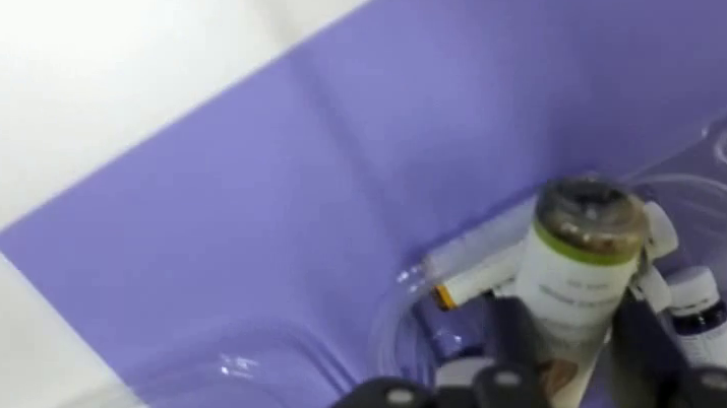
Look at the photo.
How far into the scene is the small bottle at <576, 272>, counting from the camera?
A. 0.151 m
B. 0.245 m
A. 0.151 m
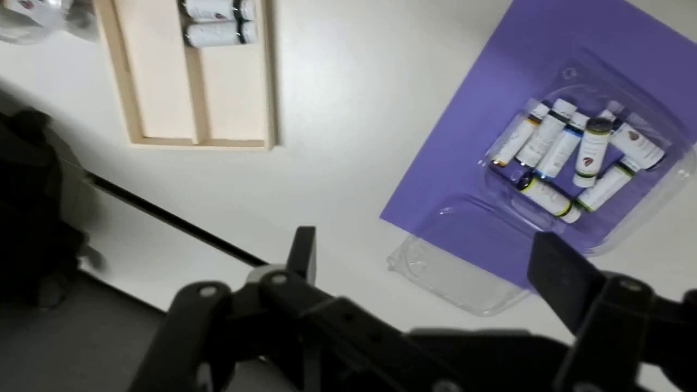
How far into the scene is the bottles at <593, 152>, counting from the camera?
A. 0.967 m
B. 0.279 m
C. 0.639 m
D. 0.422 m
D. 0.422 m
